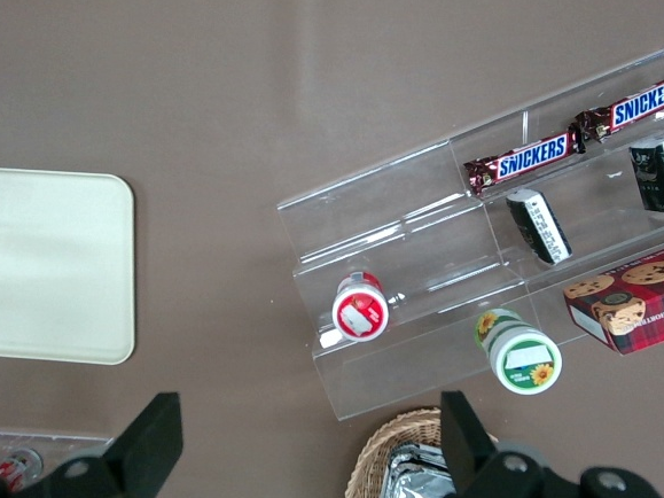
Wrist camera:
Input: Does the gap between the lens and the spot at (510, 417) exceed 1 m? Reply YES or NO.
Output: NO.
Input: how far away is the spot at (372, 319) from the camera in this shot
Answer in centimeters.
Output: About 40.1 cm.
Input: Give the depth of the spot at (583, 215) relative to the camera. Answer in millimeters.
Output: About 554 mm.
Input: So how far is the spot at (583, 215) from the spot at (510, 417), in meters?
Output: About 0.280 m.
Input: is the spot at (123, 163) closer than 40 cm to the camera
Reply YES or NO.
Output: NO.
